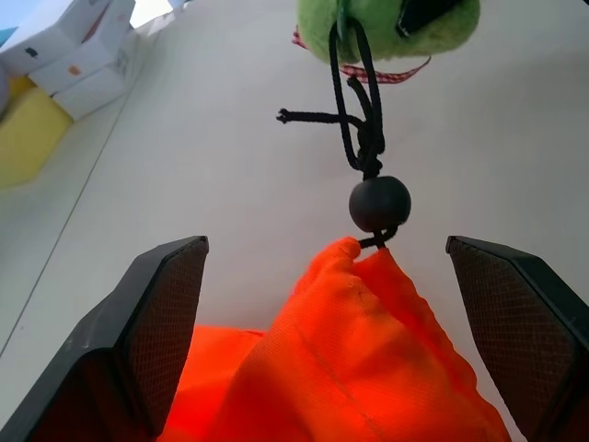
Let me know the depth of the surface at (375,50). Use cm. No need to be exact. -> 13 cm
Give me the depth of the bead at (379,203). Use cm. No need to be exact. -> 10 cm
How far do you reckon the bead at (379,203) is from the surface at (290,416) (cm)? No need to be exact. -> 6 cm
